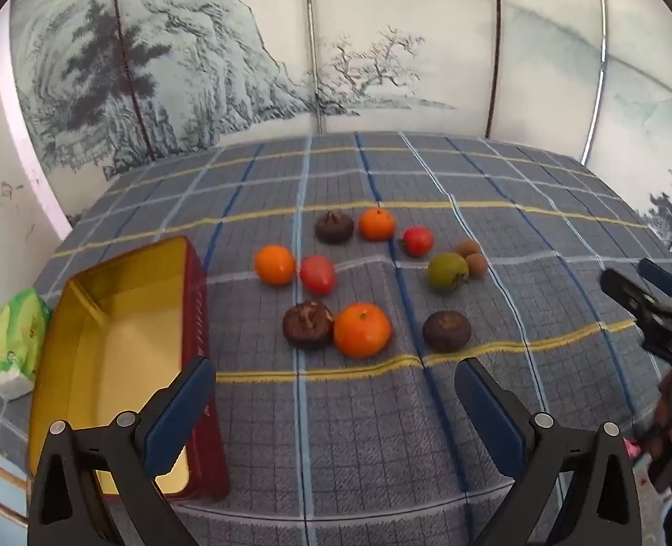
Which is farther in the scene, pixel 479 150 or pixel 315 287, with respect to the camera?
pixel 479 150

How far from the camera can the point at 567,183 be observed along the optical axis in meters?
0.438

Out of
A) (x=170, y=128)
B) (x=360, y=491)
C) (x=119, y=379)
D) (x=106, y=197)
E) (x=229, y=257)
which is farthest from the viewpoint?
(x=170, y=128)

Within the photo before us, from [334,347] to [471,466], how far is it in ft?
0.454

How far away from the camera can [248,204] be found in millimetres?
379

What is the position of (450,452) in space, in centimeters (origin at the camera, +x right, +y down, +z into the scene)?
(7.5, 11.8, 14.9)

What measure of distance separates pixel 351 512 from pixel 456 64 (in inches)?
34.41

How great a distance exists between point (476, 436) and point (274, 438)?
13.8 cm

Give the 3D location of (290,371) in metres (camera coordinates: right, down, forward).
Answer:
(-0.035, 0.074, 0.205)

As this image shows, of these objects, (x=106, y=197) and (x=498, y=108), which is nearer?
(x=106, y=197)

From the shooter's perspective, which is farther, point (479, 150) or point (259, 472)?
point (479, 150)

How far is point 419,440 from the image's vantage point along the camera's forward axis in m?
0.158

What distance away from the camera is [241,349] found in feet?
0.716

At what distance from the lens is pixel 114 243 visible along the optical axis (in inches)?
13.64

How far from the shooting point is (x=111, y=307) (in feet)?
0.824

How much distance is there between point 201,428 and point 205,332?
0.094m

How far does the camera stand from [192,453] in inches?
4.58

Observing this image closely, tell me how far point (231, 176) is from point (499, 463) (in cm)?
51.3

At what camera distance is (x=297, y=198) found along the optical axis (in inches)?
15.11

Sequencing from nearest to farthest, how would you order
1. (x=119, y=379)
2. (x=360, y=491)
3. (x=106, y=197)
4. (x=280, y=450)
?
(x=360, y=491), (x=280, y=450), (x=119, y=379), (x=106, y=197)

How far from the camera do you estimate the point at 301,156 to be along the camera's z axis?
49.4 cm

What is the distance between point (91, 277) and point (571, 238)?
0.623 m

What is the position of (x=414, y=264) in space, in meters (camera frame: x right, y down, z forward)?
(0.079, -0.009, 0.278)
